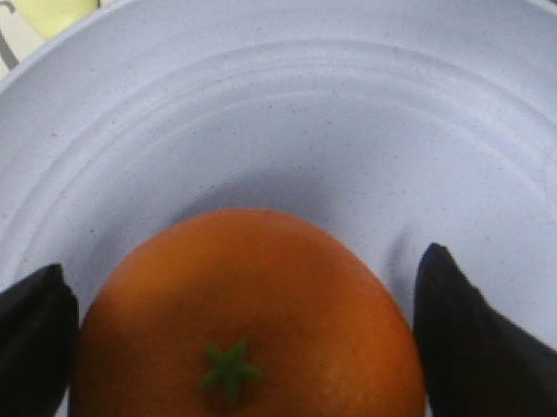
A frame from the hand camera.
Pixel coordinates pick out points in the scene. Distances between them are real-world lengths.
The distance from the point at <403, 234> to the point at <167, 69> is 8.4 cm.
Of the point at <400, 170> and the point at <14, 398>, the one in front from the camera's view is the point at <14, 398>.
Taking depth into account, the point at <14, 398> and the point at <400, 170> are 11.7 cm apart.
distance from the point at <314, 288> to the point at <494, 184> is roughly 8.4 cm
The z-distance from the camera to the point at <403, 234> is 15.8 cm.
